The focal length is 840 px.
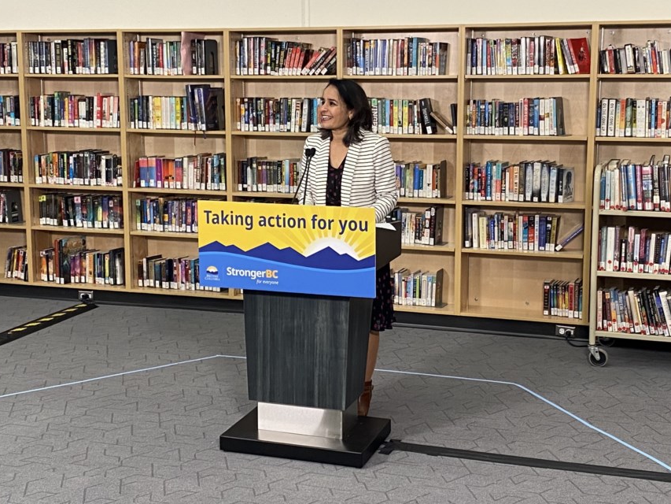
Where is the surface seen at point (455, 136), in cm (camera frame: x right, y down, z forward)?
(87, -84, 616)

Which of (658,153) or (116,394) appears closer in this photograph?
(116,394)

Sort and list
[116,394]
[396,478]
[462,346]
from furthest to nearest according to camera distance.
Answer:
[462,346], [116,394], [396,478]

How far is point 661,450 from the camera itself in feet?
13.3

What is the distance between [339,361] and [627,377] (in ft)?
7.33

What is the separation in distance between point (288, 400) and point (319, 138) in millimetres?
1323

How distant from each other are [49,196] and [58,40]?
132 cm

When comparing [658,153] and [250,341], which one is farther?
[658,153]

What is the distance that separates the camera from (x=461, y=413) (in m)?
4.54

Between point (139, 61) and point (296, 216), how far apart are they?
147 inches

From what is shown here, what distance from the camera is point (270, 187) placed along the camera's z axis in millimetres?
6652

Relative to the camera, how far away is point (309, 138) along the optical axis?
4.30 meters

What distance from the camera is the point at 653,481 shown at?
3677 mm

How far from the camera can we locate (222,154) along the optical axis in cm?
685

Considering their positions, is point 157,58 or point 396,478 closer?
point 396,478

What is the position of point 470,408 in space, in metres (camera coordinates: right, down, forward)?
(0.74, 0.86, 4.62)

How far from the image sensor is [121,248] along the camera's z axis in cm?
727

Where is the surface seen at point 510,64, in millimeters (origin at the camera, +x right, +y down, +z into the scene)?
(1235, -1327, 5955)

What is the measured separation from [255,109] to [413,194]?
56.2 inches

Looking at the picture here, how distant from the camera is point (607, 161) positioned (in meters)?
6.01

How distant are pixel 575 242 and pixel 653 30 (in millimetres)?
1565

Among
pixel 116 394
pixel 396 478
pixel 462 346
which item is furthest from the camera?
pixel 462 346

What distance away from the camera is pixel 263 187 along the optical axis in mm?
6679
